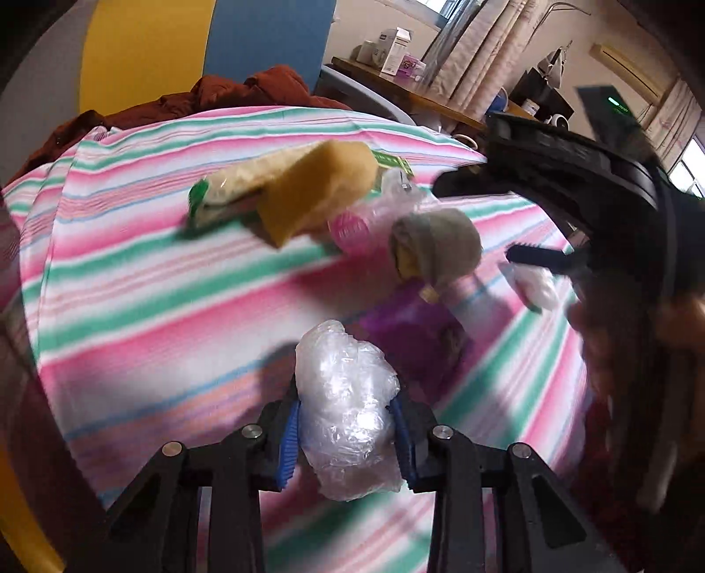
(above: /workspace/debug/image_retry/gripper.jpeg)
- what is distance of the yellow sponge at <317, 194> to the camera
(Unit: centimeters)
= 13.3
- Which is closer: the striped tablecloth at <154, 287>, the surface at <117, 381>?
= surface at <117, 381>
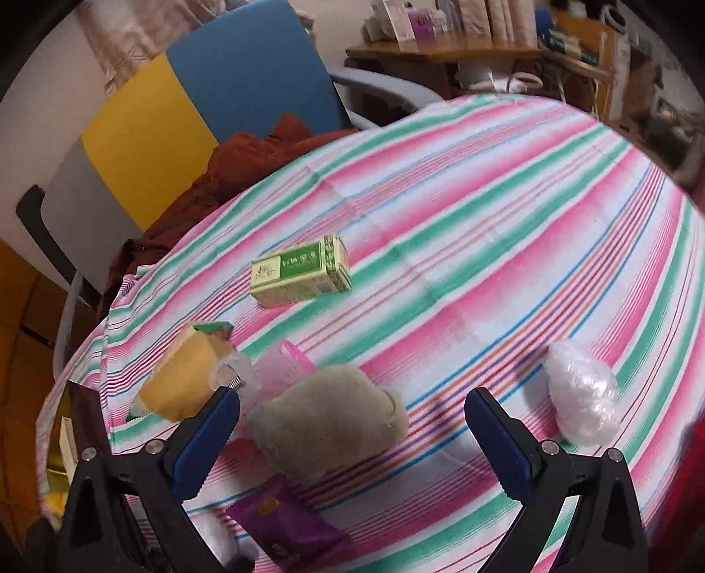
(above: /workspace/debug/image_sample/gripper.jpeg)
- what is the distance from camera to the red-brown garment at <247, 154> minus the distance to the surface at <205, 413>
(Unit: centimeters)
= 20.6
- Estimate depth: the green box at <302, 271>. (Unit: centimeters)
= 18.2
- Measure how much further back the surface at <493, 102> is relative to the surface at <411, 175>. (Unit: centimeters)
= 3.7
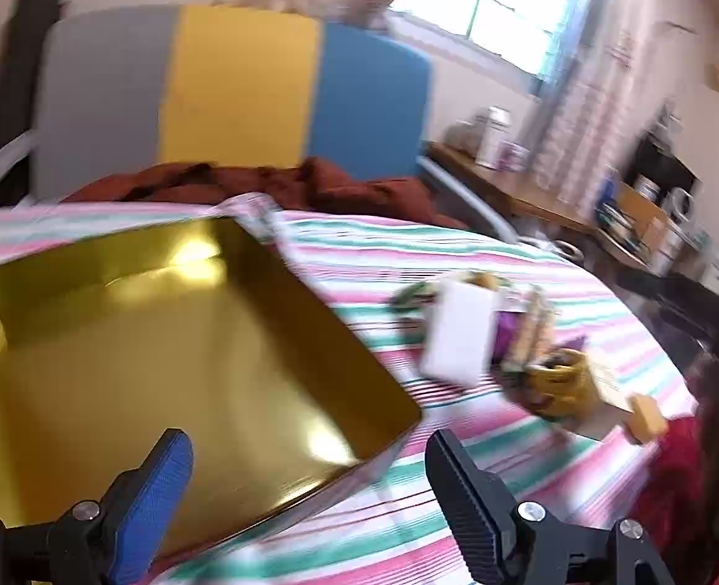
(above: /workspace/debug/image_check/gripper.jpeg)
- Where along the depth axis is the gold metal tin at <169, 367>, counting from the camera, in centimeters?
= 25.7
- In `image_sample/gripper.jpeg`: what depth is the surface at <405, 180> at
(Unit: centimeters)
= 23.2
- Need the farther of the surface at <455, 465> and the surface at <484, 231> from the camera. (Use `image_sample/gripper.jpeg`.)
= surface at <484, 231>
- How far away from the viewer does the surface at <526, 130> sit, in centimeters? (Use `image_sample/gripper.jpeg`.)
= 22.8
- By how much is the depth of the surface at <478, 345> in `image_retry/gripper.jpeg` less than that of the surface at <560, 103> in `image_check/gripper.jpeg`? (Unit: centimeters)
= 122.0
